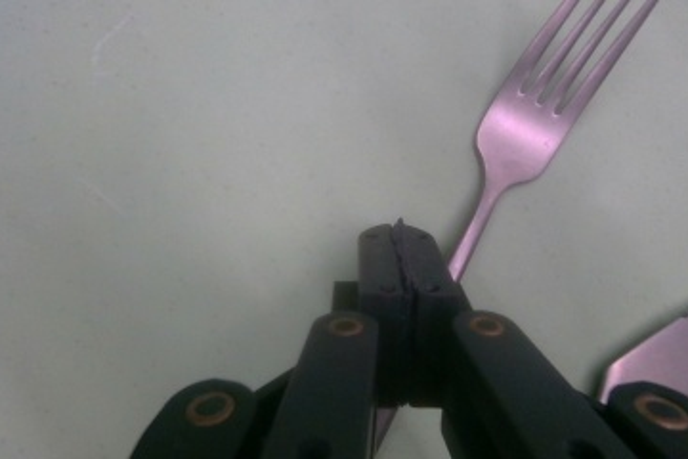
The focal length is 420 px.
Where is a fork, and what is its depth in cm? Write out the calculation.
Location: (539, 102)
Endpoints: (496, 100), (559, 143)
Size in pixels = sqrt((559 - 496)^2 + (143 - 100)^2) = 76 px
Actual size: about 2.3 cm
Distance = focal length * actual size / size in pixels = 420 * 2.3 / 76 = 12.7 cm
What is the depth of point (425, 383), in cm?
7.7
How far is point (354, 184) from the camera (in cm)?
11.8
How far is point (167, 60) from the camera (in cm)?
11.7
